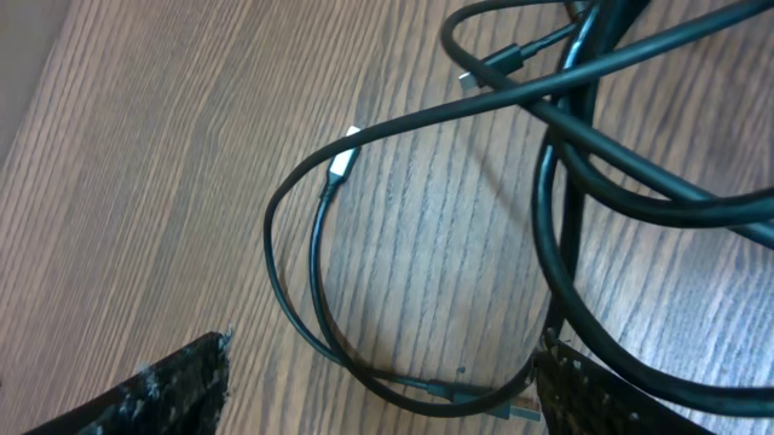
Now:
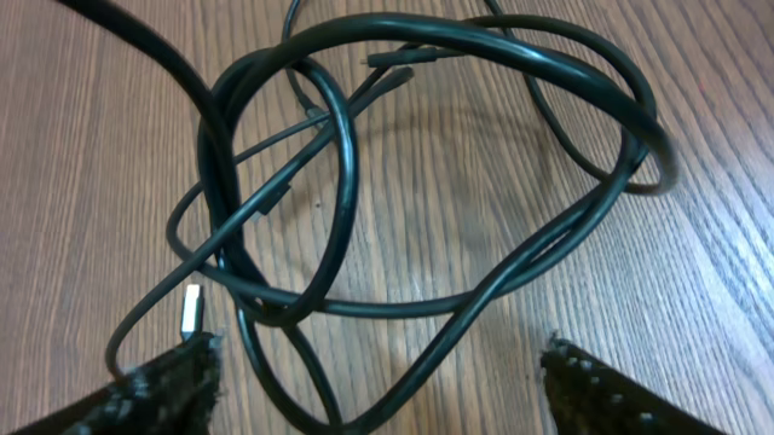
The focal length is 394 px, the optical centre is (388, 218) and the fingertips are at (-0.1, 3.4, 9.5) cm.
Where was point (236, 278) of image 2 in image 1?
[576, 120]
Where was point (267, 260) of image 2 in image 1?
[445, 136]
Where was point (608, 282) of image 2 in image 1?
out of view
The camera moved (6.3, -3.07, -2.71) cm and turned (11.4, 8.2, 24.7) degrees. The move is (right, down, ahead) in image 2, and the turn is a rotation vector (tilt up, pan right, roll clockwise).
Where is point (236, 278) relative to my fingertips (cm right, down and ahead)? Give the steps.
In image 1: (576, 120)
Lens distortion: small
Corrected for the turn = (576, 120) rotated by (-11.4, -8.2, -24.7) degrees = (470, 149)
Disparity in x = 470 − 236 = 234 px
Pixels from centre = 470 − 388 = 82 px
Depth = (focal length × move right − pixels from centre × move ahead) ÷ disparity = (394 × 6.3 − 82 × (-2.71)) ÷ 234 = (2482.2 − (-222.22)) ÷ 234 = 2704.42 ÷ 234 = 11.6 cm
Right of the camera = (x − centre x) × depth ÷ focal length = (236 − 388) × 11.6 ÷ 394 = -4.5 cm
Down from the camera = (y − centre y) × depth ÷ focal length = (278 − 218) × 11.6 ÷ 394 = 1.8 cm
From the fingertips = (right, down, depth) − fingertips = (-4.5, 1.8, 11.6) − (-0.1, 3.4, 9.5) = (-4.4, -1.6, 2.1) cm
Would closing now pinch that exact spot? no
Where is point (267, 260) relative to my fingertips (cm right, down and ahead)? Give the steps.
In image 1: (445, 136)
Lens distortion: small
Corrected for the turn = (445, 136) rotated by (-11.4, -8.2, -24.7) degrees = (367, 210)
Disparity in x = 367 − 267 = 100 px
Pixels from centre = 367 − 388 = -21 px
Depth = (focal length × move right − pixels from centre × move ahead) ÷ disparity = (394 × 6.3 − (-21) × (-2.71)) ÷ 100 = (2482.2 − 56.91) ÷ 100 = 2425.29 ÷ 100 = 24.3 cm
Right of the camera = (x − centre x) × depth ÷ focal length = (267 − 388) × 24.3 ÷ 394 = -7.5 cm
Down from the camera = (y − centre y) × depth ÷ focal length = (260 − 218) × 24.3 ÷ 394 = 2.6 cm
From the fingertips = (right, down, depth) − fingertips = (-7.5, 2.6, 24.3) − (-0.1, 3.4, 9.5) = (-7.4, -0.8, 14.8) cm
Would closing now pinch that exact spot? no
